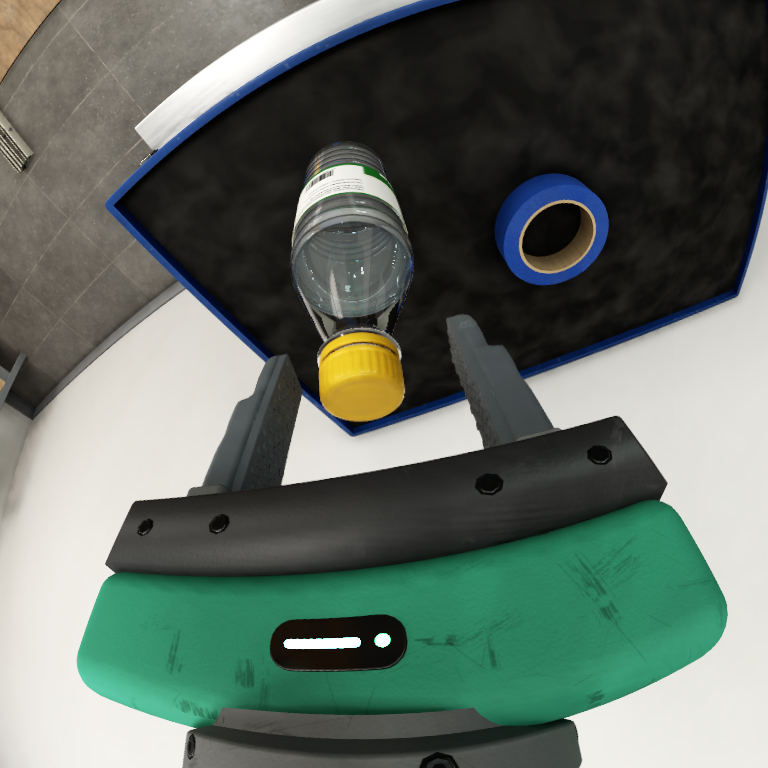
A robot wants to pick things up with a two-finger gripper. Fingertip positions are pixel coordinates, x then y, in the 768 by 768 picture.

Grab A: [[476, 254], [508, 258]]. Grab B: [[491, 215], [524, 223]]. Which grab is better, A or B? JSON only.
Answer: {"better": "B", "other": "finger_hits_object"}

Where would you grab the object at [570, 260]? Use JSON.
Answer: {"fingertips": [[499, 269], [531, 243]]}

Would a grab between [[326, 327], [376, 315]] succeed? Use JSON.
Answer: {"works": false, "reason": "too_narrow"}

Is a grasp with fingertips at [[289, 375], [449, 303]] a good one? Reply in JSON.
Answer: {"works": true}

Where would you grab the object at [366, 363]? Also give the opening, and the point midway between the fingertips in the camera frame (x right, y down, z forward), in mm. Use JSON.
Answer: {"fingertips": [[290, 344], [423, 332]], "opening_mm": 55, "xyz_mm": [-11, -19, 149]}

